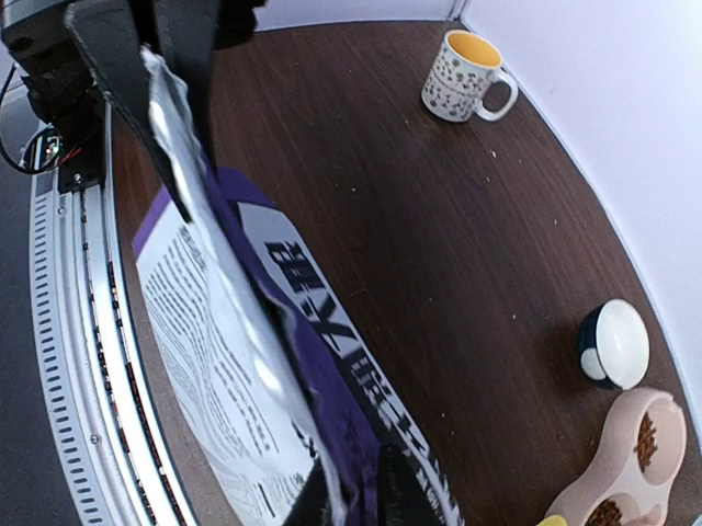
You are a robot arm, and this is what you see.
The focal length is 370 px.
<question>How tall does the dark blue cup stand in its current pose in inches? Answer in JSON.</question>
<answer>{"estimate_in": 2.6}</answer>
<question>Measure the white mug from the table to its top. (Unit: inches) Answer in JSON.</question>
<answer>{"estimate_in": 4.7}</answer>
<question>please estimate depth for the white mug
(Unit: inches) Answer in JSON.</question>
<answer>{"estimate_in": 17.0}</answer>
